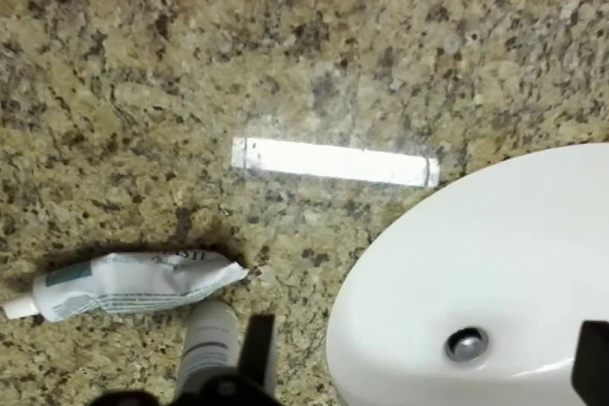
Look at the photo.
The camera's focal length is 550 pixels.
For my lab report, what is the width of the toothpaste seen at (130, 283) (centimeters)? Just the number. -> 4.2
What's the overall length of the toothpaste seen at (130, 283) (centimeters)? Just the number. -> 14.5
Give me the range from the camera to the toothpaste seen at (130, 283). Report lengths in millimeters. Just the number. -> 384
